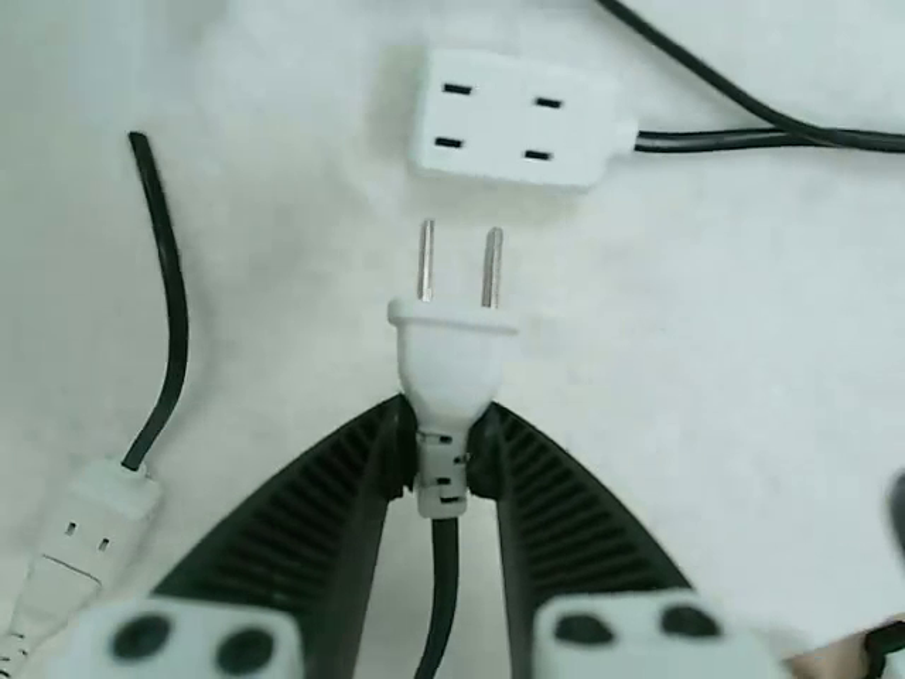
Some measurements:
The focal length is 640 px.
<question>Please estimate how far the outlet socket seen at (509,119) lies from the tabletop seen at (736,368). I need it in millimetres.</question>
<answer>Roughly 106 millimetres</answer>
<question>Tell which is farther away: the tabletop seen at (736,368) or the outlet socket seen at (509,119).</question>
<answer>The tabletop</answer>
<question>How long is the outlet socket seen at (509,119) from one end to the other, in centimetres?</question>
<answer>Roughly 5.5 centimetres</answer>
